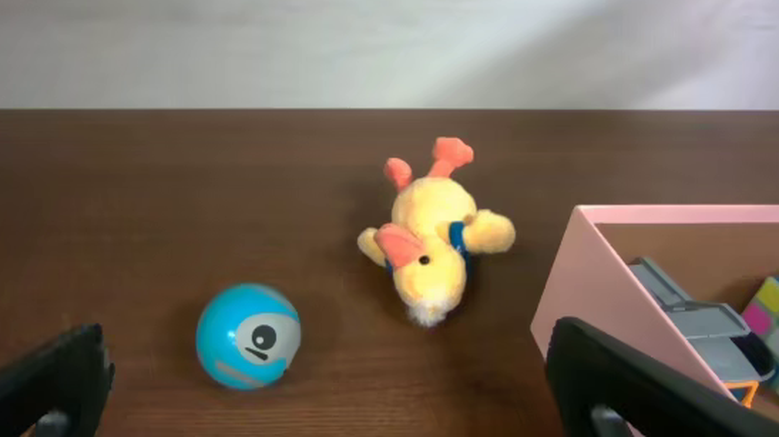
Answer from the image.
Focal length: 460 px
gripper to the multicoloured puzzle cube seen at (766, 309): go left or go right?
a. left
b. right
b. right
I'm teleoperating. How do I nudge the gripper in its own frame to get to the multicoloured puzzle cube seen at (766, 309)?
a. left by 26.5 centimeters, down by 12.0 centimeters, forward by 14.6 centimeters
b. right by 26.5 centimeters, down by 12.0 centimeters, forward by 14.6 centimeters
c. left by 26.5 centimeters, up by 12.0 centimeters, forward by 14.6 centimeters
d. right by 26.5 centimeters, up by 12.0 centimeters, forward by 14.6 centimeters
b. right by 26.5 centimeters, down by 12.0 centimeters, forward by 14.6 centimeters
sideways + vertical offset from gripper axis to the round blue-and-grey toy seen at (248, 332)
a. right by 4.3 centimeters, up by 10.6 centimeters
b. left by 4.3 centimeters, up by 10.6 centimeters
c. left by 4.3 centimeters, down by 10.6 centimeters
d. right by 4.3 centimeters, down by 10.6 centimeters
c. left by 4.3 centimeters, down by 10.6 centimeters
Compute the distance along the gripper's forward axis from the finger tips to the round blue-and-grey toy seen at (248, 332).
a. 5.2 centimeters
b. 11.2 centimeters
b. 11.2 centimeters
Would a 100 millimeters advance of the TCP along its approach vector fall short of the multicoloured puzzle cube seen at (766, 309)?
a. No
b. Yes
b. Yes
